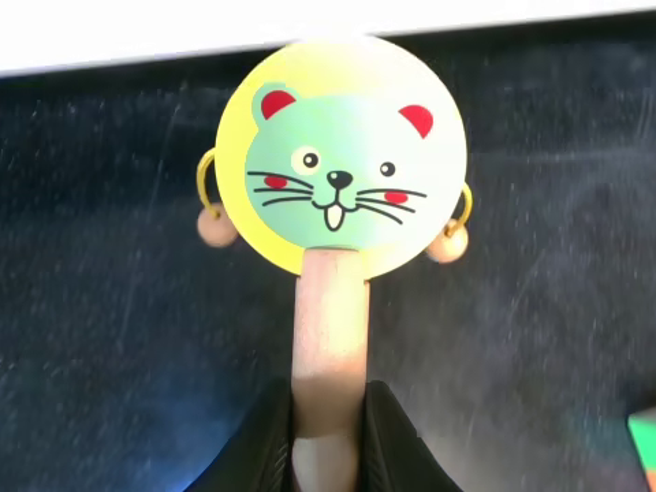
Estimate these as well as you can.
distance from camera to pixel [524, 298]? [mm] Roughly 237 millimetres from the viewpoint.
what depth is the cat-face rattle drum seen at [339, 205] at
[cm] 9.6 centimetres from the camera.
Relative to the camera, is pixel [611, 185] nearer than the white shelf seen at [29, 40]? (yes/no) No
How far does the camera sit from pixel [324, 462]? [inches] Maybe 3.3 inches.
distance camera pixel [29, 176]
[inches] Approximately 8.8 inches.
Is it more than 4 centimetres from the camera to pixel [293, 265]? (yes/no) Yes
